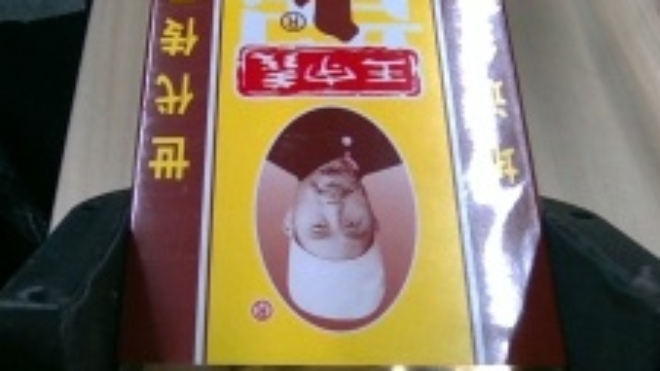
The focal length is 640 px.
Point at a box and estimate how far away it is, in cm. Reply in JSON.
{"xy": [340, 296], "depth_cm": 8.1}
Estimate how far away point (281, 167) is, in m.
0.09
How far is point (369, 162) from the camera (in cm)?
8.8
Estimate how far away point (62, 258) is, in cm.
7.4
